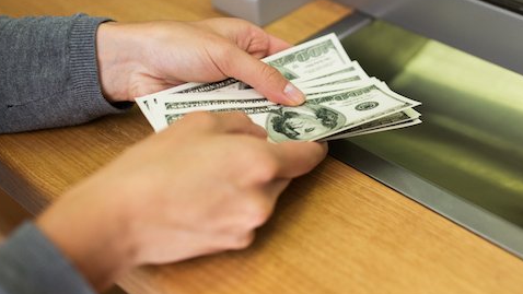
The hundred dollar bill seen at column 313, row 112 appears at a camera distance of 0.613 m.
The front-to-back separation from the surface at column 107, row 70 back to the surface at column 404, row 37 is 0.116 m.
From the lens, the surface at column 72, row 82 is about 0.615 m away.
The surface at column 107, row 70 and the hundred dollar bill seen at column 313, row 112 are 0.128 m apart.
